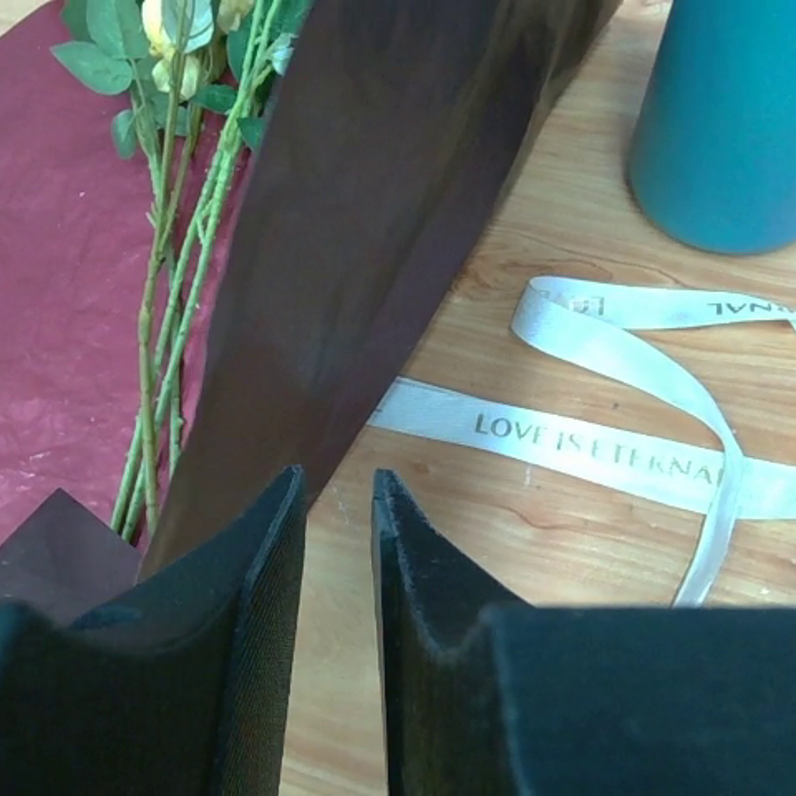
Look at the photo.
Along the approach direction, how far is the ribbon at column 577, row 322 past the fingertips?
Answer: 0.168 metres
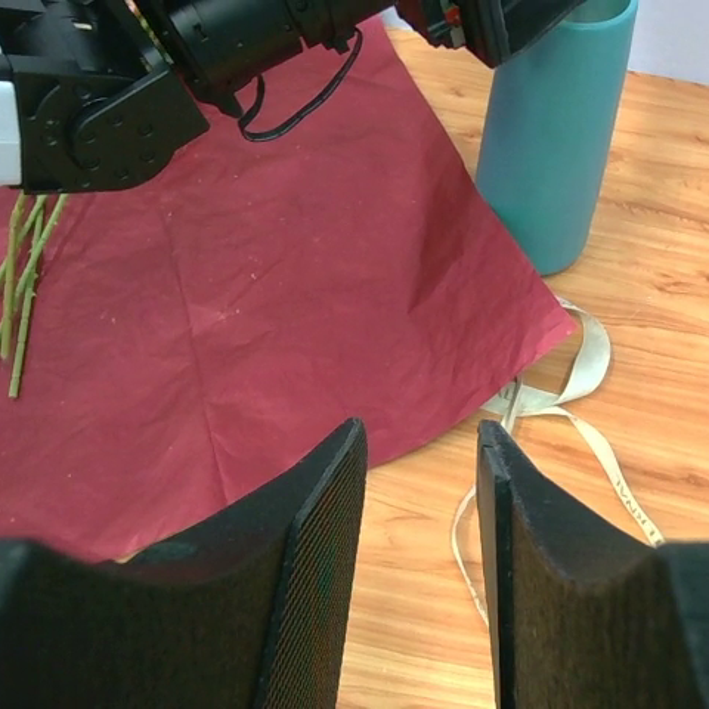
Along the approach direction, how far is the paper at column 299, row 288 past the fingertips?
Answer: 0.279 metres
